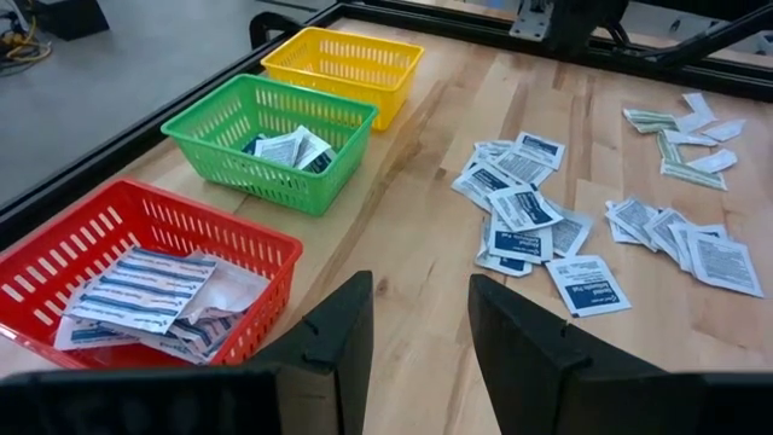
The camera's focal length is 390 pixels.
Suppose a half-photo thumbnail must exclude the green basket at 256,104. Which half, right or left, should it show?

Right.

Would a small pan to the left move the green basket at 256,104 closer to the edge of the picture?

No.

